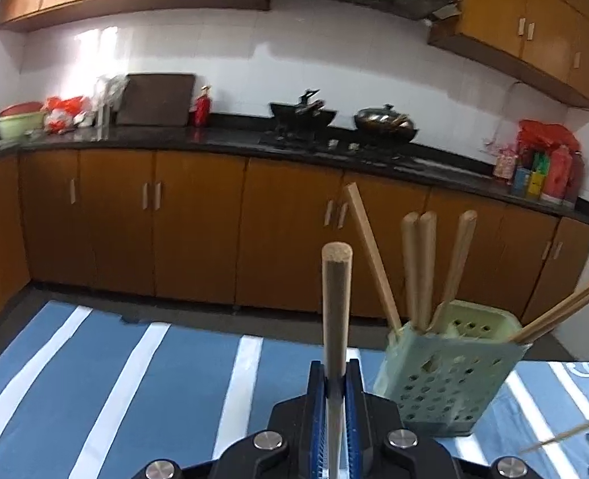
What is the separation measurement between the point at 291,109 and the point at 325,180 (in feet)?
1.183

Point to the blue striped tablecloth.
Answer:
(108, 426)

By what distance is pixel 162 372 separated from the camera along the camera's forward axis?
37.0 centimetres

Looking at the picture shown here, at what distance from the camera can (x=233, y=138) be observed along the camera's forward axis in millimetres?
1471

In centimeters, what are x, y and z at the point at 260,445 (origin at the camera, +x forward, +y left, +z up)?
(7.0, 0.9, -4.6)

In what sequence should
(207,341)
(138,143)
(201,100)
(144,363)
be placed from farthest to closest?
(201,100), (138,143), (207,341), (144,363)

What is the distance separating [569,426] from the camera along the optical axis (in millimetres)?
324

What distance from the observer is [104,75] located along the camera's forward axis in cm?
159.1

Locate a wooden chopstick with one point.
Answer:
(334, 312)

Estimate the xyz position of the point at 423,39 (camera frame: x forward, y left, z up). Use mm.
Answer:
(1657, -677, 1155)

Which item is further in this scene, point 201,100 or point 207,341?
point 201,100

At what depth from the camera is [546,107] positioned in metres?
1.763

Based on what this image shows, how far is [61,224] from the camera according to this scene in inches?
54.22

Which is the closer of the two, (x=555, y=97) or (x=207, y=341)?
(x=207, y=341)

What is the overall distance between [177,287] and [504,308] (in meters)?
1.669

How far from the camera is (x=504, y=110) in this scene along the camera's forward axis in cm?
178.6

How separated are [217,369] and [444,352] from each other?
25.8cm

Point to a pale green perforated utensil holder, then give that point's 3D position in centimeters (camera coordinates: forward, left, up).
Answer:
[444, 375], at (28.9, -13.9, -12.5)

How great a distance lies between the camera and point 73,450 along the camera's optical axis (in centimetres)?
24.2

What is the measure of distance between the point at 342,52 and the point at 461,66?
0.701 metres
